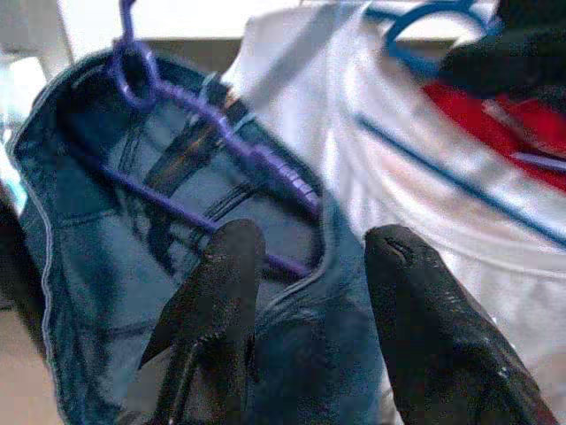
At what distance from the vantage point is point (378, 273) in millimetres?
84

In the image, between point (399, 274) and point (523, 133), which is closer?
point (399, 274)

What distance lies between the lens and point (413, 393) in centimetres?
7.0

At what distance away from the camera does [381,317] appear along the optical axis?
84 mm

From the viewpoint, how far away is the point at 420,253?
0.076 metres

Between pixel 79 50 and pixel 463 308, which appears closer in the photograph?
pixel 463 308

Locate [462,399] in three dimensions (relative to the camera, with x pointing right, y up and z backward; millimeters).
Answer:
(31, -32, -61)

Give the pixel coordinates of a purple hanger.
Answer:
(221, 123)

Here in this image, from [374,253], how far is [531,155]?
0.820ft

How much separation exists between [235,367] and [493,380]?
43 millimetres

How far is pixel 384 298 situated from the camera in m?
0.082

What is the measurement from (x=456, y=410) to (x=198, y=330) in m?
0.048

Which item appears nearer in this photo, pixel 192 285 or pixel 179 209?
pixel 192 285

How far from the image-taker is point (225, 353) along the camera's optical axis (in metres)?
0.061

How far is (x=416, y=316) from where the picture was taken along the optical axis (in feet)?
0.218

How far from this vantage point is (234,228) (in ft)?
0.294

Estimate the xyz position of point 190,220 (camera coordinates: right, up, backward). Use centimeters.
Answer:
(-4.8, -0.3, -18.3)
